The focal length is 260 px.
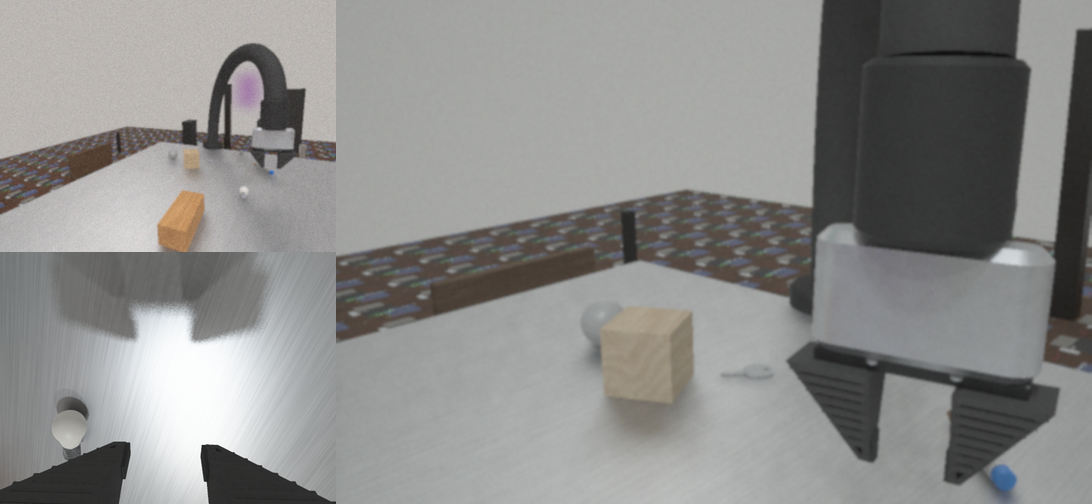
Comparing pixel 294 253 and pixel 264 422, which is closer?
pixel 294 253

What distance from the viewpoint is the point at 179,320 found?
149mm

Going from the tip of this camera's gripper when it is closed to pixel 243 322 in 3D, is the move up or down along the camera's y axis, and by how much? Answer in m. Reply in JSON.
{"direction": "up", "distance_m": 0.061}

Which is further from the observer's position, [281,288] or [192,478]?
[192,478]

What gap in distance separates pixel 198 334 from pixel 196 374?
0.084ft

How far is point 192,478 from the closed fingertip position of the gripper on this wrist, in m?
0.110

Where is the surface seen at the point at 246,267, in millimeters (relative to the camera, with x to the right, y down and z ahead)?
(40, -56, 135)

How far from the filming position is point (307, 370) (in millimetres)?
161

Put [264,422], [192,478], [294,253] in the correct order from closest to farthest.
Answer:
1. [294,253]
2. [264,422]
3. [192,478]

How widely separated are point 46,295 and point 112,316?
0.122ft

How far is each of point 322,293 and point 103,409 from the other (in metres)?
0.147

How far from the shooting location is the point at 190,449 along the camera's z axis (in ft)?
0.634

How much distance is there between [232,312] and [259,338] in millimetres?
22

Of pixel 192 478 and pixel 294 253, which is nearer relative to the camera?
pixel 294 253

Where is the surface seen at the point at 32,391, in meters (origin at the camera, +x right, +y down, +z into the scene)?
(-0.089, 0.009, 0.175)

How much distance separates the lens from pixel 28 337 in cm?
15.7

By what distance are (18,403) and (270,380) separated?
0.166 metres

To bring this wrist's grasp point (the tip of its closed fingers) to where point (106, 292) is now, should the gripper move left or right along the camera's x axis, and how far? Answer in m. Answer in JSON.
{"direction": "left", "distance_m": 0.032}

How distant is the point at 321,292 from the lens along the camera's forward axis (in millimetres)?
140

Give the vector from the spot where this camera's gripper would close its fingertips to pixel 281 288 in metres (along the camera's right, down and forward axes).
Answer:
(0.061, -0.077, 0.028)

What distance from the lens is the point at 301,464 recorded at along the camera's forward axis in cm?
19.6

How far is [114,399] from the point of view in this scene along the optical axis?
0.575 ft

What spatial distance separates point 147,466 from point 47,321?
0.409 feet

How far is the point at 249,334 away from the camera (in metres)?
0.152

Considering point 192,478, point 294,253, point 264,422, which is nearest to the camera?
point 294,253

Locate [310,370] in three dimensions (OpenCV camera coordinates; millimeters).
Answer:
(86, -5, 161)

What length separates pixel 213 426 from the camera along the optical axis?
183 mm
